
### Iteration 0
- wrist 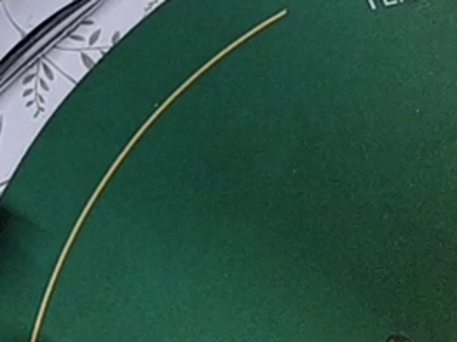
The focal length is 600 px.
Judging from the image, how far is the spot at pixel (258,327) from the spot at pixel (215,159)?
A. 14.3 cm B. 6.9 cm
B
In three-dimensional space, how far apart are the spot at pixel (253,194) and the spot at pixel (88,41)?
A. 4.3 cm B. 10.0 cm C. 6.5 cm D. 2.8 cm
B
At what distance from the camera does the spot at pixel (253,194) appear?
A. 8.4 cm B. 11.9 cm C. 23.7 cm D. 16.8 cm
C
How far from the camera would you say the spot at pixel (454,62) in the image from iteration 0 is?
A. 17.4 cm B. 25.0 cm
B

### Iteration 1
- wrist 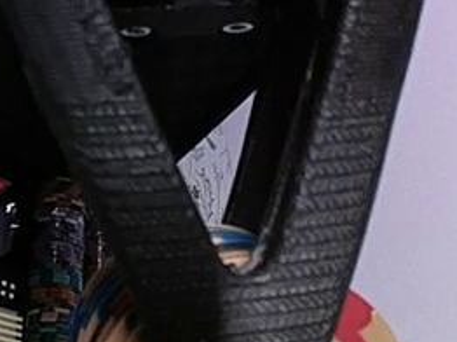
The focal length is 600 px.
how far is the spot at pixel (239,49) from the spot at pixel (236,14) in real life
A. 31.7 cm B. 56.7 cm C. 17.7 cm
A
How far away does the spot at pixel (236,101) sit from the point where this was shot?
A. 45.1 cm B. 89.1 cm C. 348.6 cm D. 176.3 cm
A
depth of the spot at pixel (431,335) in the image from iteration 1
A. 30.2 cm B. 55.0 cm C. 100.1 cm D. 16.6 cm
B
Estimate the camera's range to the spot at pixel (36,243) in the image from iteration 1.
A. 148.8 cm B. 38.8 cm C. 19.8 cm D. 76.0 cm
B
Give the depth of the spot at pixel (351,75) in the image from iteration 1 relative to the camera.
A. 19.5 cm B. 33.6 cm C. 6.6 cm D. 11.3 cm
C
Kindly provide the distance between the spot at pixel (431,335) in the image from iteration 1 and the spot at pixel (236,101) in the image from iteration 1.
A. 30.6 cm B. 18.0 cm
A
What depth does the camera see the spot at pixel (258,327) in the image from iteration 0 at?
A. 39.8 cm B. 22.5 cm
B
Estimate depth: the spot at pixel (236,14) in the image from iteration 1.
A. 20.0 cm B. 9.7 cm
B
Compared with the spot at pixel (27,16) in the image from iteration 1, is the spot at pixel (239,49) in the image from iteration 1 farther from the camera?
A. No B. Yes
B
